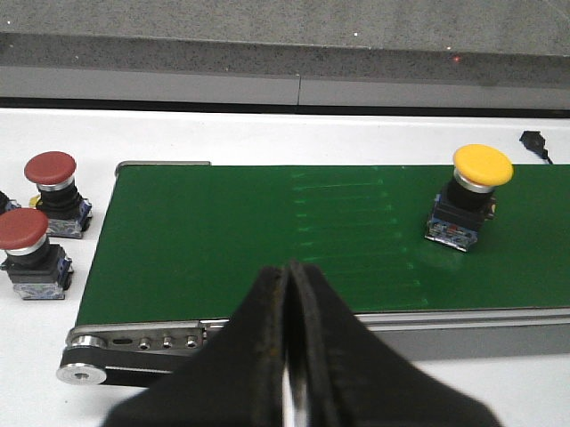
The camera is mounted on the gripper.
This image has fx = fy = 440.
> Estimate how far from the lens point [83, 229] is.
That's 40.5 cm.
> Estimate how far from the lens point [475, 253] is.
That's 33.6 cm.
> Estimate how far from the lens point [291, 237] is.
That's 33.5 cm.
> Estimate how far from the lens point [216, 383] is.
That's 6.1 cm.
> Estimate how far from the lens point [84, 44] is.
That's 48.5 cm.
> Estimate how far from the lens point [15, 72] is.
That's 50.8 cm.
